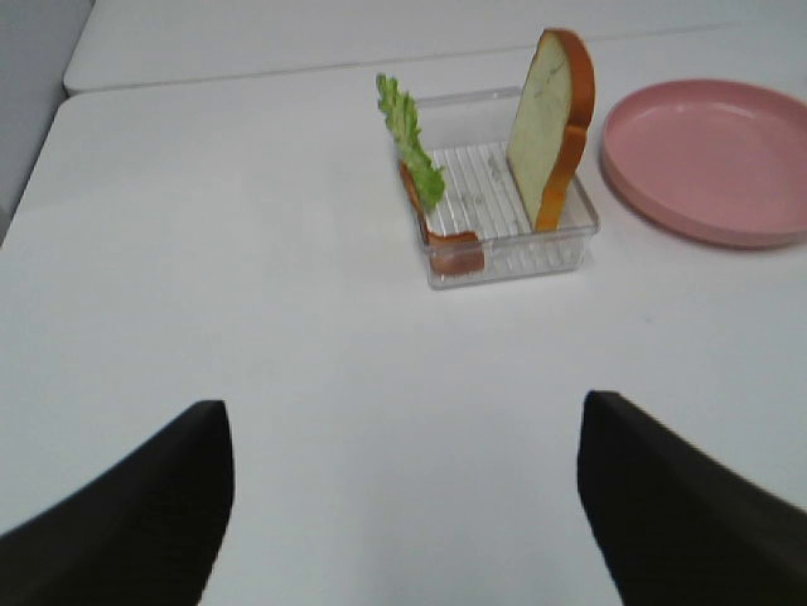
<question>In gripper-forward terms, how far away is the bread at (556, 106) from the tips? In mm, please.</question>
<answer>Approximately 373 mm</answer>
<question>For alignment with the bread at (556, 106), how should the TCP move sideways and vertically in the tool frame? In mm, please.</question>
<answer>Right by 120 mm / up by 25 mm</answer>
